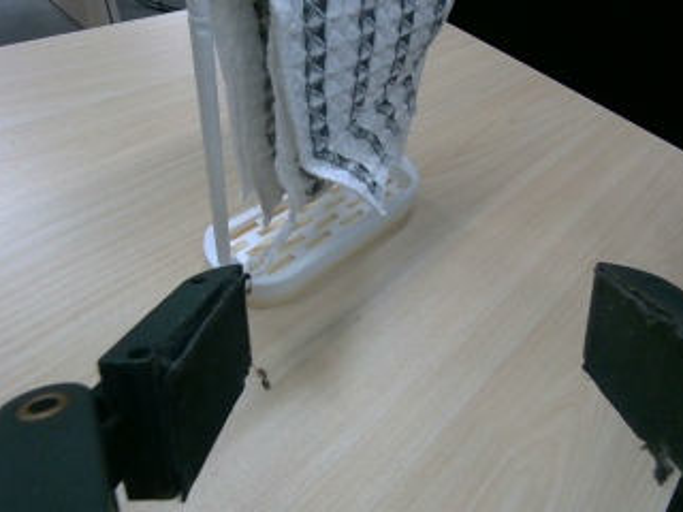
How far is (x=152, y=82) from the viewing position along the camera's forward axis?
0.418 metres

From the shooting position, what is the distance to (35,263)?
28.4 centimetres

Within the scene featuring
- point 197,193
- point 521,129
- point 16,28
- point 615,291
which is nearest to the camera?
point 615,291

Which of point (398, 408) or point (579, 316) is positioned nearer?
point (398, 408)

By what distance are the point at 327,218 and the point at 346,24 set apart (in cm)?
15.2

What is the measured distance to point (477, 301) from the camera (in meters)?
0.297

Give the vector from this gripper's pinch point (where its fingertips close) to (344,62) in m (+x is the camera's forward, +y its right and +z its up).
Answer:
(0.078, -0.019, 0.085)

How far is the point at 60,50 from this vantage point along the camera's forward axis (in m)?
0.434

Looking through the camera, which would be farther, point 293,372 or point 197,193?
point 197,193

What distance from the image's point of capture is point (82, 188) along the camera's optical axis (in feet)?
1.072

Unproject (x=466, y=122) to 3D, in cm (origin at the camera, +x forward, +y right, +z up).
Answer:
(43.6, 12.1, 12.9)

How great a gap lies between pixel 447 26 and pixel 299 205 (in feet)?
1.561

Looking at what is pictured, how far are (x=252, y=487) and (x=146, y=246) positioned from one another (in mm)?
164

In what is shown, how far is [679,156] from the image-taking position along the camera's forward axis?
17.44 inches

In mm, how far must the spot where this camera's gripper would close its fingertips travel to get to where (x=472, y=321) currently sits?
190

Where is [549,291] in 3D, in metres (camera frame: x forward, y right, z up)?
(0.309, 0.144, -0.024)

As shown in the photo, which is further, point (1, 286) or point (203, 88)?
point (1, 286)

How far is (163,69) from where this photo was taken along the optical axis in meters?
0.433

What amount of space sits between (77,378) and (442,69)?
0.445 m

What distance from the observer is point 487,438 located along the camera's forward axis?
0.782 ft

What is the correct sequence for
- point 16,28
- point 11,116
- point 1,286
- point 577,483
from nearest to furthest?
point 577,483, point 1,286, point 11,116, point 16,28

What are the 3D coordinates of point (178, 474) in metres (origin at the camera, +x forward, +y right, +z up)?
(0.069, -0.023, -0.032)

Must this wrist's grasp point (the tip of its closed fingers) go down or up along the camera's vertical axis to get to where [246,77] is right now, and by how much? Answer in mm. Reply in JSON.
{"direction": "up", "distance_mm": 79}

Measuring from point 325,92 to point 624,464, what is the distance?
24.4 centimetres

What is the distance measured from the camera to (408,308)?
289mm

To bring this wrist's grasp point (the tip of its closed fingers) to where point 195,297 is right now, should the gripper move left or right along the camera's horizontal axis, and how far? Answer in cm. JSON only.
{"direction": "left", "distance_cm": 4.6}

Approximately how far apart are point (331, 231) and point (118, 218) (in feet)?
0.457
